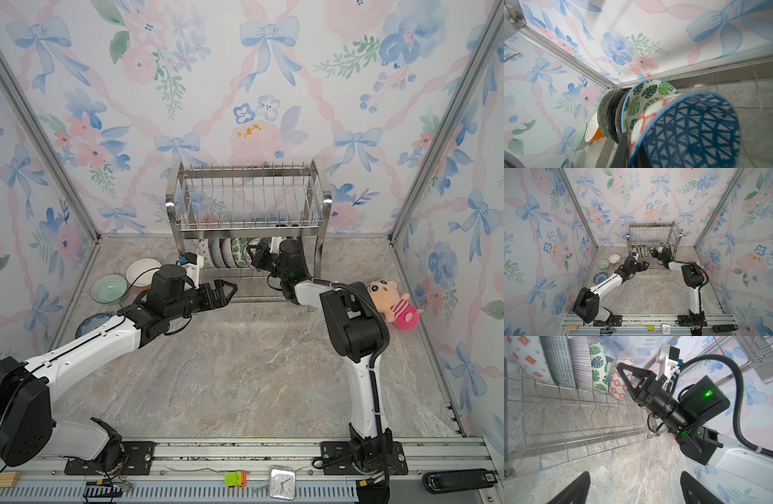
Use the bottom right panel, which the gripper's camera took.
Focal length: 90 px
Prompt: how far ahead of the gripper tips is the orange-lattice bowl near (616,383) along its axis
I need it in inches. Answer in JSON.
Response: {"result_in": 7.1}

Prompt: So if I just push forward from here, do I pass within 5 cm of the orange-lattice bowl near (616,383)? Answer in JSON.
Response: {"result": false}

